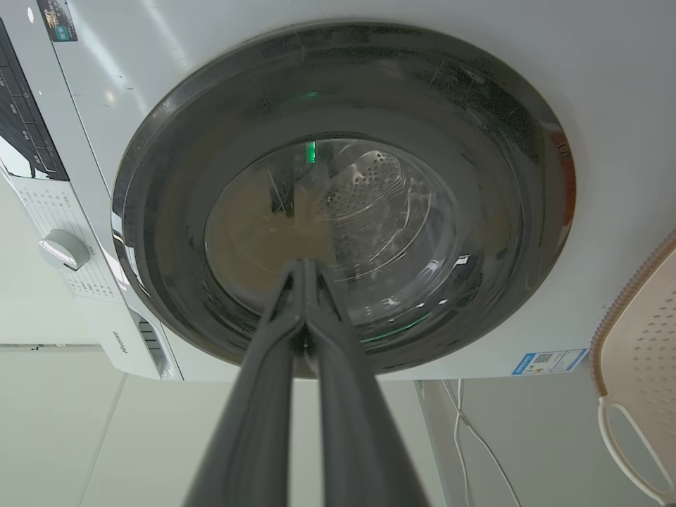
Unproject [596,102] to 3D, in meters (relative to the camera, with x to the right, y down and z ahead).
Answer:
(0.252, -0.148, 0.357)

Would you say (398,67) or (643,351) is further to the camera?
(643,351)

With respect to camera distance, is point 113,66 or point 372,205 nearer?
point 113,66

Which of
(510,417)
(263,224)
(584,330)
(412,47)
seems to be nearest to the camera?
(412,47)

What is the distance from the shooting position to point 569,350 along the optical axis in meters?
0.617

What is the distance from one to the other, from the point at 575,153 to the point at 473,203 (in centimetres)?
12.3

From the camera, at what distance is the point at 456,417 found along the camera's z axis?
3.885ft

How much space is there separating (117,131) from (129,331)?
13.05 inches

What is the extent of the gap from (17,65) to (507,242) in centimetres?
53.6

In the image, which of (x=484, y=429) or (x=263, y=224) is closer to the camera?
(x=263, y=224)

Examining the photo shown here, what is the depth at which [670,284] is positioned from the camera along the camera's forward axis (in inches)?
15.82

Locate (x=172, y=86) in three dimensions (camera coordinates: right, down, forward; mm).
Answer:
(-155, -157, 307)

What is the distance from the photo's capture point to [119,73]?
29.9 cm

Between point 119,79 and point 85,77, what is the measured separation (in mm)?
35

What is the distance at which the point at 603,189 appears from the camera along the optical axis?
422 mm

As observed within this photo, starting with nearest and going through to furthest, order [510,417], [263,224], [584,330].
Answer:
[263,224] < [584,330] < [510,417]

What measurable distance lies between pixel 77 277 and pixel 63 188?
0.149 metres

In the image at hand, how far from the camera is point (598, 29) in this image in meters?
0.316

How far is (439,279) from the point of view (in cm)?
47.8

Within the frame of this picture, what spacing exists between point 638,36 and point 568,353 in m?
0.482

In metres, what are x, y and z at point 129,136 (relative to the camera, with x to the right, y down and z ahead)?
(-0.215, -0.122, 0.336)

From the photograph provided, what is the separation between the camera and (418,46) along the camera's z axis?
26.8 centimetres

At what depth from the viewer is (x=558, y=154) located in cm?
34.8
